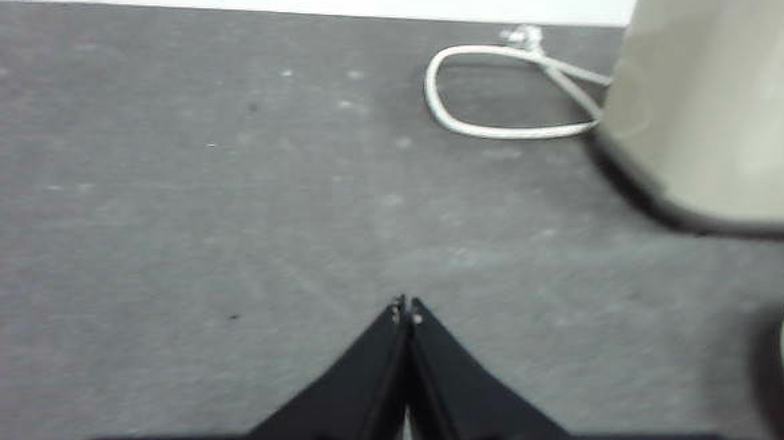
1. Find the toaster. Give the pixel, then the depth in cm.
[723, 75], 35 centimetres
